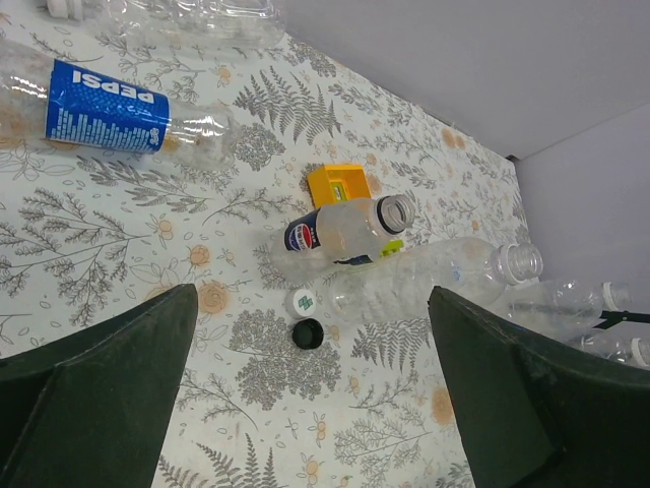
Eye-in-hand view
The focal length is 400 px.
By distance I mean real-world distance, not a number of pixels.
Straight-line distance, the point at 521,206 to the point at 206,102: 27.3 inches.
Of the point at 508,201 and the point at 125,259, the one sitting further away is the point at 508,201.
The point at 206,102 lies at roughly 15.9 inches from the camera.
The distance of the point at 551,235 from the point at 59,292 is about 33.9 inches.
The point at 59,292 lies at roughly 11.1 inches from the camera.
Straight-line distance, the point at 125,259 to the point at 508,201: 28.6 inches.
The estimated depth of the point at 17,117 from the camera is 10.9 inches.
